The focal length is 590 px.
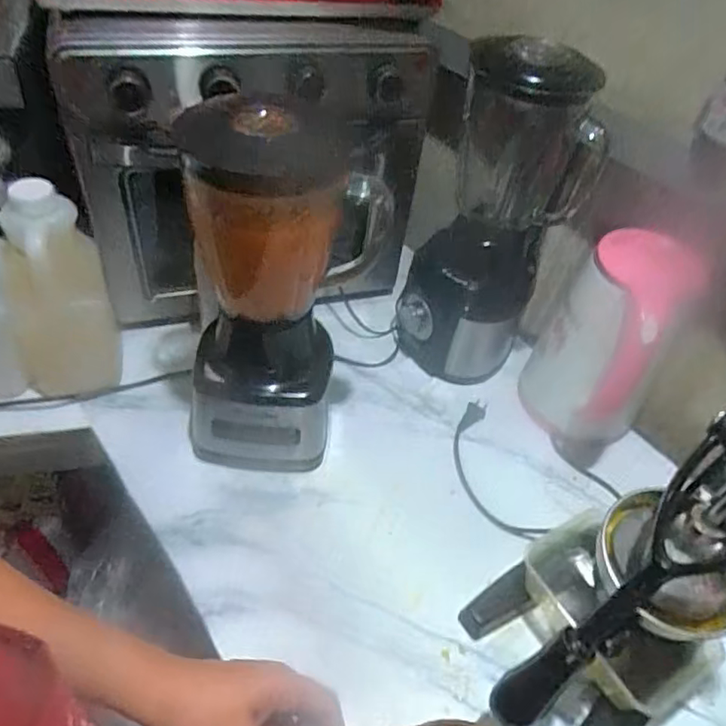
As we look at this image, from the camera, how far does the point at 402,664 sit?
0.58 metres

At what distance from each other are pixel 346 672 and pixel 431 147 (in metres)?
0.70

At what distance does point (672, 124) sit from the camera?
668 millimetres

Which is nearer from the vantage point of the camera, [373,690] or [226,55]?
[373,690]

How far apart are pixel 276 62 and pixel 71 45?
208 mm

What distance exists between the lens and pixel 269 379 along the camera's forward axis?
0.63 m

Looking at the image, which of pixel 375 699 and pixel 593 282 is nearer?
pixel 375 699

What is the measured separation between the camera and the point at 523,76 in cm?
58.9

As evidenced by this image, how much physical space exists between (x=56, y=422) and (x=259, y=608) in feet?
1.16

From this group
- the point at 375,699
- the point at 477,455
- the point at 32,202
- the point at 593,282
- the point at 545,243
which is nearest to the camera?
the point at 375,699

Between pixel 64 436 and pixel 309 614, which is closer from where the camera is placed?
pixel 309 614

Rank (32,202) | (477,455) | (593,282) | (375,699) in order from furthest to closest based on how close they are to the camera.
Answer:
(477,455) > (593,282) > (32,202) > (375,699)

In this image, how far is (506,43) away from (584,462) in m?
0.51

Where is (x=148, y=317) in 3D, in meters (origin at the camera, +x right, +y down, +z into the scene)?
(-0.309, -0.066, 0.847)

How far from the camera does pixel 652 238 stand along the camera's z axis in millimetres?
694

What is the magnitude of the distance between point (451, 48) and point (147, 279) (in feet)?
1.66

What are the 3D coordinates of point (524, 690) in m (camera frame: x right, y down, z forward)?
(0.124, 0.251, 0.451)

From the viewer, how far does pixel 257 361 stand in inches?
24.92

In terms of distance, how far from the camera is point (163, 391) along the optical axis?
77.1 centimetres

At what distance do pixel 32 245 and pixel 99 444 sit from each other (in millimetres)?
251

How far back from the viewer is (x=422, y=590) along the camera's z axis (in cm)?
62.7

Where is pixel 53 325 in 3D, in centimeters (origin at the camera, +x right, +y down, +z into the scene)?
(-37.1, -4.5, 70.4)

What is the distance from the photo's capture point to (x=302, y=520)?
68.0 cm
